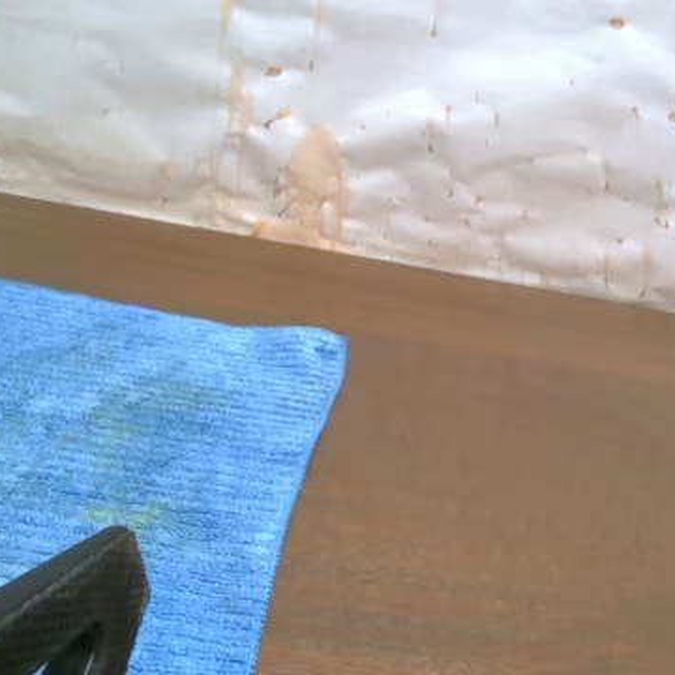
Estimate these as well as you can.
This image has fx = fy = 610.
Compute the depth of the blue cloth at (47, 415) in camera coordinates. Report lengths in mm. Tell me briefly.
Around 347 millimetres.

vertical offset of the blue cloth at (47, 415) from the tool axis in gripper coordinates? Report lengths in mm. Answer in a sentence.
You'd move 120 millimetres down.

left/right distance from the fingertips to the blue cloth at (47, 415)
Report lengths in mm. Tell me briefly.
Looks like 223 millimetres to the left.

